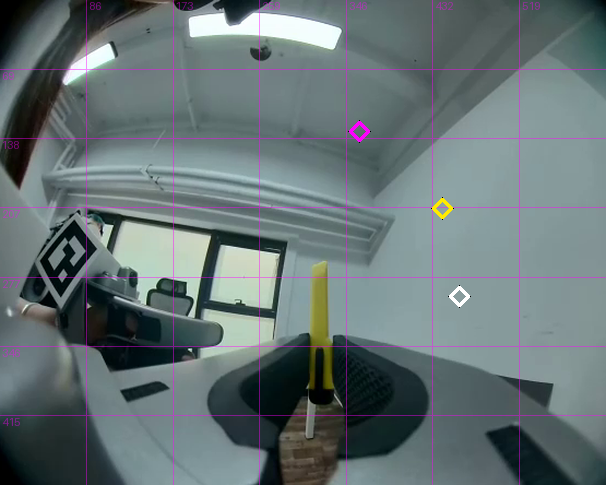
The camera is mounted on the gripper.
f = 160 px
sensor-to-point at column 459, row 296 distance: 81 centimeters
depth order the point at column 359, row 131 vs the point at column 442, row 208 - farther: the point at column 359, row 131
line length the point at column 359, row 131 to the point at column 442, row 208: 184 centimeters
